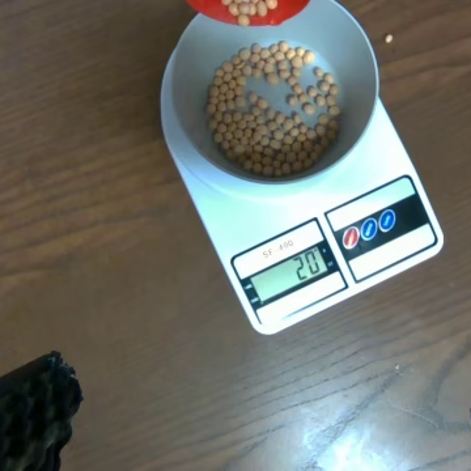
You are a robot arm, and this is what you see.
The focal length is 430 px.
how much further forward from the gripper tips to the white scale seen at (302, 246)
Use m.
Close to 0.195 metres.

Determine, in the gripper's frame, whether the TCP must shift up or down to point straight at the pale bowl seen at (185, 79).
To aim directly at the pale bowl seen at (185, 79), the end effector must shift, in its own frame, up.

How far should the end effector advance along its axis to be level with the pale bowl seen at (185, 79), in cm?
It's 19.9 centimetres.

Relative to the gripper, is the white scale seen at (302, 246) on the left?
no

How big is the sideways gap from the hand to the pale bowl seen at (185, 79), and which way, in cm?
Close to 5.6 centimetres left.

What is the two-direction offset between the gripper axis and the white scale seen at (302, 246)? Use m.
It's 0.017 metres right and 0.066 metres down in the gripper's frame.

